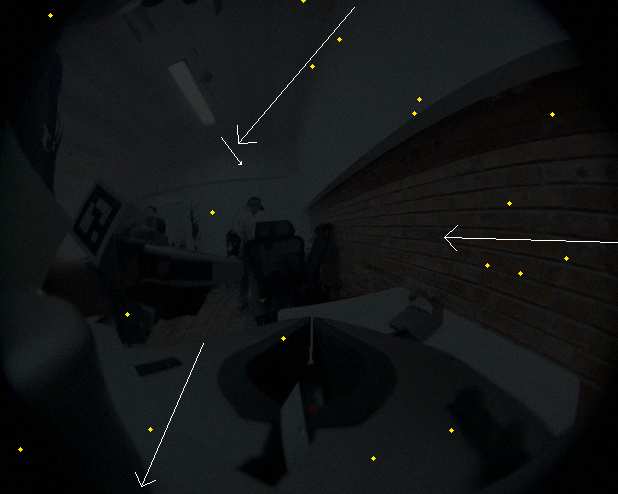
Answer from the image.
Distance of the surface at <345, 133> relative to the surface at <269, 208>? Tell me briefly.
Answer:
Best guess: 2.45 m.
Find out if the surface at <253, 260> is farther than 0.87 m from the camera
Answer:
yes
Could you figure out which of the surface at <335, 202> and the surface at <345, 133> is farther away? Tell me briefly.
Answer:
That's the surface at <335, 202>.
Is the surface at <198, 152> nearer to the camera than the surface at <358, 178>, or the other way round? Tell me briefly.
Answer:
The surface at <358, 178>.
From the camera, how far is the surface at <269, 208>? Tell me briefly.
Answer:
2.96 m, roughly.
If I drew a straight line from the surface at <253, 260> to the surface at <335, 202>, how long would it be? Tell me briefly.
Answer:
About 1.02 m.
